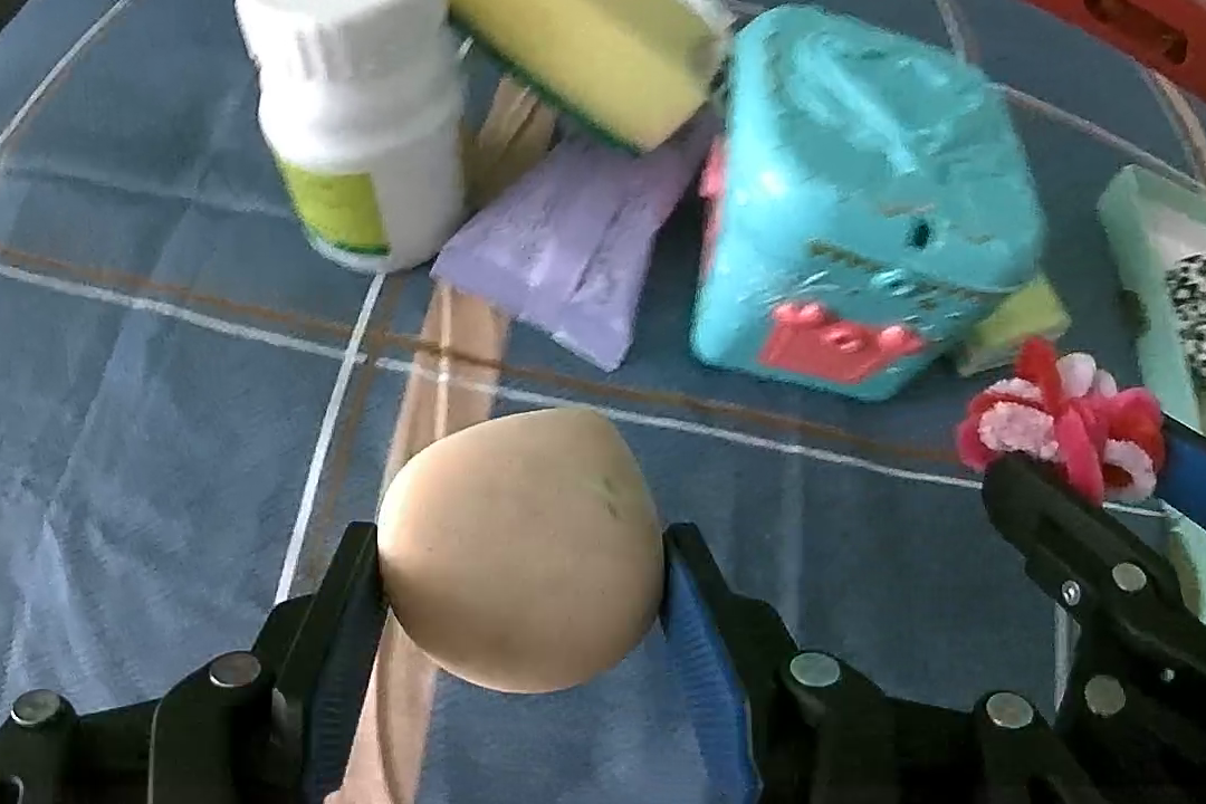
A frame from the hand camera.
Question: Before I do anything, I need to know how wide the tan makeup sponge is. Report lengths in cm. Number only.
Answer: 4.5

